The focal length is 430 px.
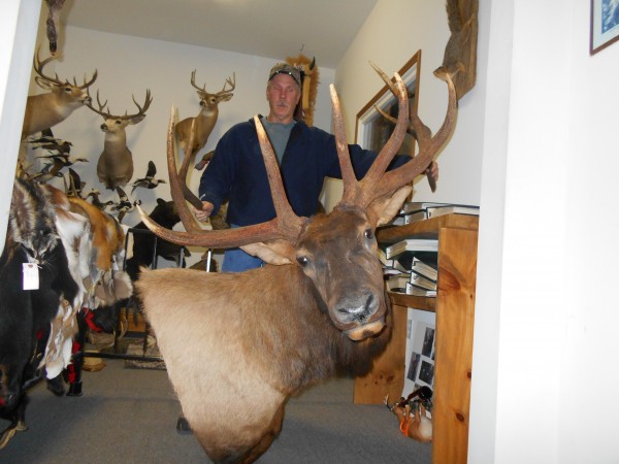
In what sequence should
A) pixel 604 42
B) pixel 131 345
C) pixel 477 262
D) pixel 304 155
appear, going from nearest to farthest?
pixel 604 42, pixel 477 262, pixel 304 155, pixel 131 345

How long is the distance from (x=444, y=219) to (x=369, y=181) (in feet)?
1.38

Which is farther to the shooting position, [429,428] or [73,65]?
[73,65]

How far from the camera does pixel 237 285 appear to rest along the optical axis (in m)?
2.26

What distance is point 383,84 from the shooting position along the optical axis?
5.12 m

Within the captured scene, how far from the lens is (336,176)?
3172 millimetres

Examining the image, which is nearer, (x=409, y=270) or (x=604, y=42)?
(x=604, y=42)

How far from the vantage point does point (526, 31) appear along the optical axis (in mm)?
1795

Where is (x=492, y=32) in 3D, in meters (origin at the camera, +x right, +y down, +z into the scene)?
(0.85, -0.92, 1.97)

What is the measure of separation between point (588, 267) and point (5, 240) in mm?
2485

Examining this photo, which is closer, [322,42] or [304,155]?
[304,155]

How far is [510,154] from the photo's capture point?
5.84 feet

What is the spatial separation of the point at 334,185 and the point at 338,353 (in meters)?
4.69

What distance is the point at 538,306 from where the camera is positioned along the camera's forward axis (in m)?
1.73

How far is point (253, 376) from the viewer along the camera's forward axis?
80.0 inches

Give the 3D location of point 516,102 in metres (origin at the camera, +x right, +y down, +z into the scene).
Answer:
(0.87, -0.54, 1.79)

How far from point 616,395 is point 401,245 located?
1.39 meters

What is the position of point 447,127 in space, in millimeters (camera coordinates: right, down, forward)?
(729, -554, 2252)

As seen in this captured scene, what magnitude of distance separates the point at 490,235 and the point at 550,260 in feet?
0.82

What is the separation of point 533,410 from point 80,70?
7928 millimetres

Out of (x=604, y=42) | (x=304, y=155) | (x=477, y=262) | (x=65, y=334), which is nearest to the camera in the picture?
(x=604, y=42)

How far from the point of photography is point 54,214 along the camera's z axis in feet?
7.64

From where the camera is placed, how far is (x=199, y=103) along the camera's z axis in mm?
7332
